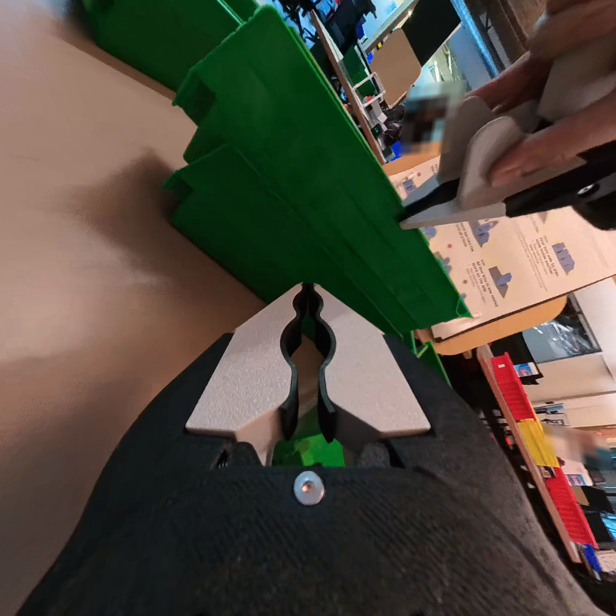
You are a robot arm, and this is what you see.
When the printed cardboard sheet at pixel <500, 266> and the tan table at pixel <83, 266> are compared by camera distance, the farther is the printed cardboard sheet.
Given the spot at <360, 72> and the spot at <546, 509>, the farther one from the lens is the spot at <360, 72>.
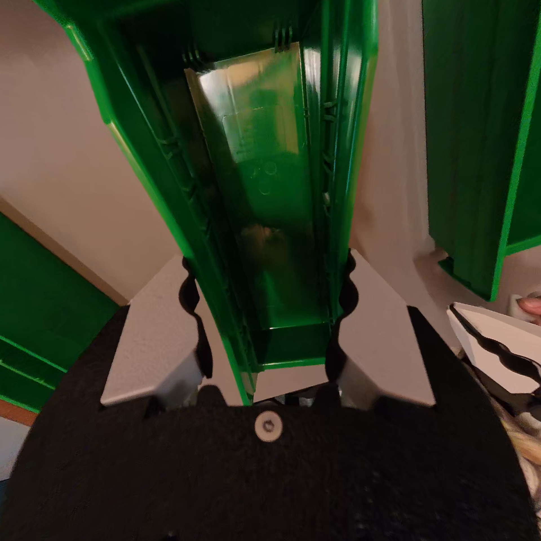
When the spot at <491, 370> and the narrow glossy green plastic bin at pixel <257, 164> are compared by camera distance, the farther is the spot at <491, 370>.
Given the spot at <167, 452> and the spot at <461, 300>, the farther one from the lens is the spot at <461, 300>.
